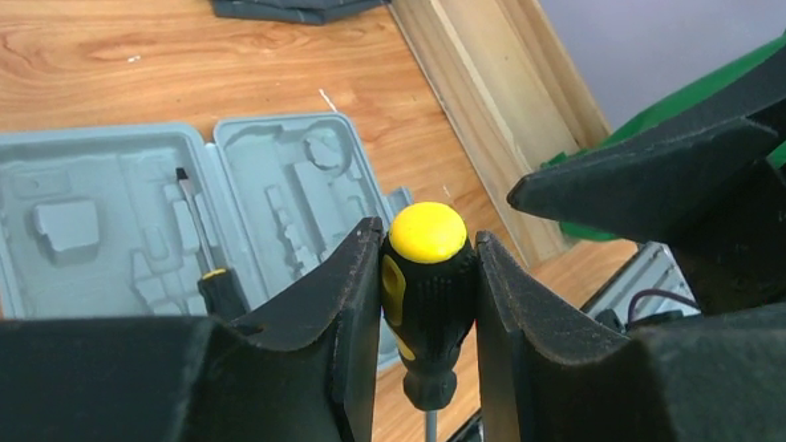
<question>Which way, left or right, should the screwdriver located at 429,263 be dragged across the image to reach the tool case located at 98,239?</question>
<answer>left</answer>
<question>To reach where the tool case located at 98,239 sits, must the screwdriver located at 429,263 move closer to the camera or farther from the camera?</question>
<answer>farther</answer>
